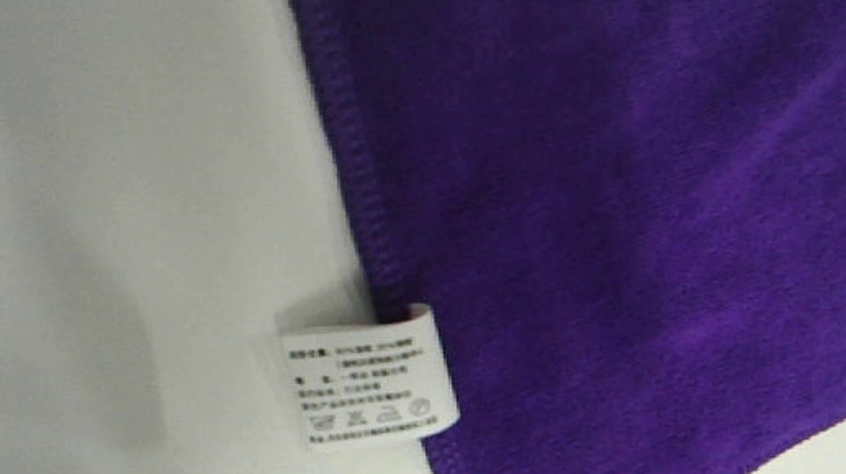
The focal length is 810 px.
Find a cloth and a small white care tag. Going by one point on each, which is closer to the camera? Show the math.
Cloth: pixel (696, 210), depth: about 18.2 cm
Small white care tag: pixel (372, 384), depth: about 15.1 cm
Compare the depths: 15.1 < 18.2
Answer: small white care tag
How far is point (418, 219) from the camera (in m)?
0.152
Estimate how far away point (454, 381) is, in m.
0.163
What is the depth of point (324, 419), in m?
0.152
